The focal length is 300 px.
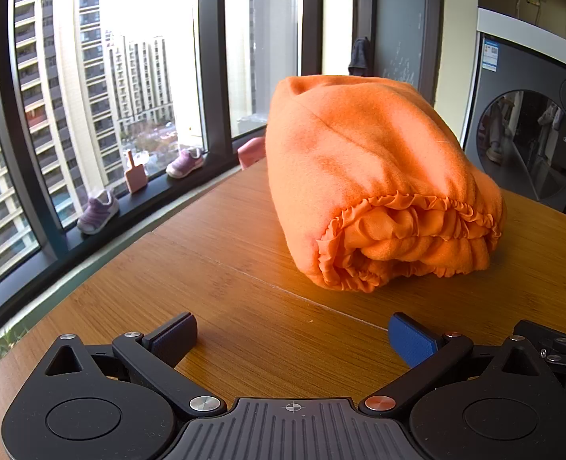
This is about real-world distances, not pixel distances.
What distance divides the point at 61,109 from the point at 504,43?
1629 millimetres

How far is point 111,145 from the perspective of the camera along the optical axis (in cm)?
79.9

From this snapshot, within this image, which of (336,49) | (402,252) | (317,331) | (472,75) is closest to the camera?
(402,252)

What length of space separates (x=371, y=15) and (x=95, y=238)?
4.940ft

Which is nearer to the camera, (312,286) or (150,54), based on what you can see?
(312,286)

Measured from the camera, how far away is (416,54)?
1167mm

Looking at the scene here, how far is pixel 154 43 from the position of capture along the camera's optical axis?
77.0 cm

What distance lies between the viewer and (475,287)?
0.601 feet

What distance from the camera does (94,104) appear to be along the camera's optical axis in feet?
2.28

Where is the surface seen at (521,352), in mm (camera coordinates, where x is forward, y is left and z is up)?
(68, -78, -39)

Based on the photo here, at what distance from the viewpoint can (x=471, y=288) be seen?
18.2cm

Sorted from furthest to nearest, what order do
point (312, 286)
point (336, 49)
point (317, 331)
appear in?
point (336, 49) → point (312, 286) → point (317, 331)

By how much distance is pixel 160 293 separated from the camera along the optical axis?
0.19 m

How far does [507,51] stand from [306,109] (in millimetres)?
1312

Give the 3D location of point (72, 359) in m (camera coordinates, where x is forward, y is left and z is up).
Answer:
(0.074, 0.071, -0.041)

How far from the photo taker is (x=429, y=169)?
15.5cm

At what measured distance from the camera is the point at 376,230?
13.8 centimetres

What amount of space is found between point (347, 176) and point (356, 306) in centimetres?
8.2

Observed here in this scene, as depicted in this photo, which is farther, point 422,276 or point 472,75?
point 472,75

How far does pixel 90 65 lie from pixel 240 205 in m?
0.77

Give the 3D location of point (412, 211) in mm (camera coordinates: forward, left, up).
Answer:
(141, -65, 10)

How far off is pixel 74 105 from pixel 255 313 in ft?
2.77

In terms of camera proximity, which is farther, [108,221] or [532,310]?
[108,221]
